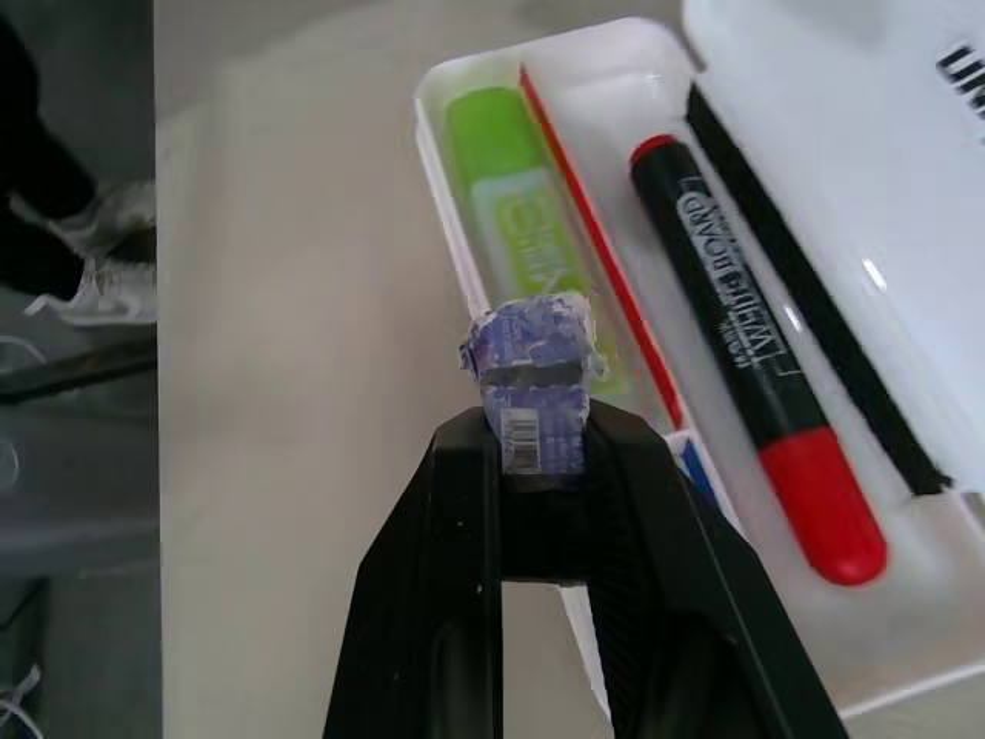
For my lab report, what is the width of the marker @ (833, 522), in centimetres? Answer in JSON. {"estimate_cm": 1.7}
Guess the length of the marker @ (833, 522). Answer in centimetres. Answer in JSON. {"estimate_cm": 12.6}
